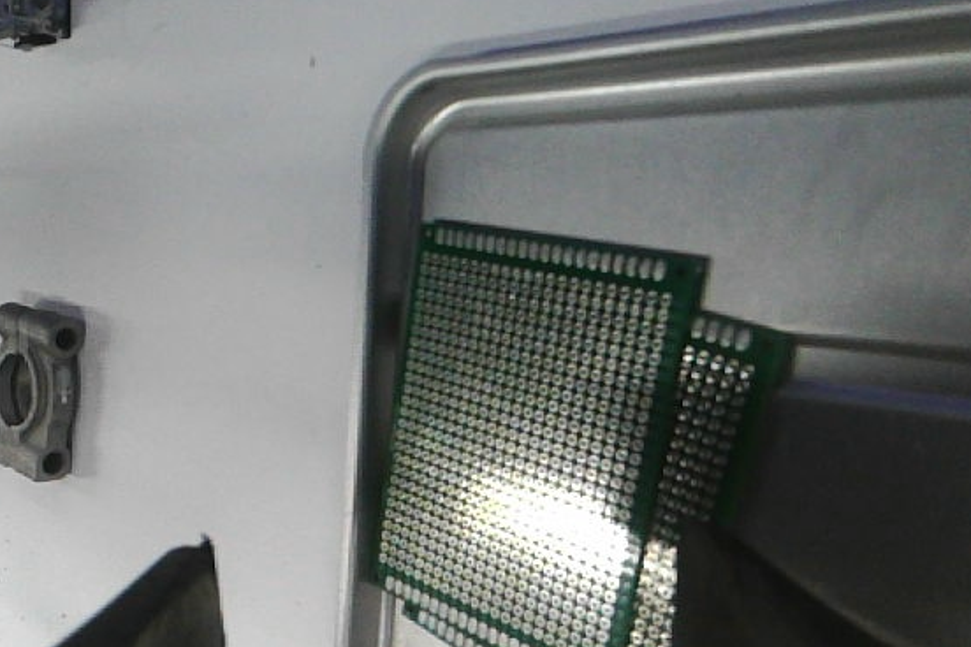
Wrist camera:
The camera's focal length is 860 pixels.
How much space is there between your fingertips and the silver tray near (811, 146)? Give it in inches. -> approximately 3.5 in
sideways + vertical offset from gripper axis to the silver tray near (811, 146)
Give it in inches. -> 2.3 in to the right and 2.2 in up
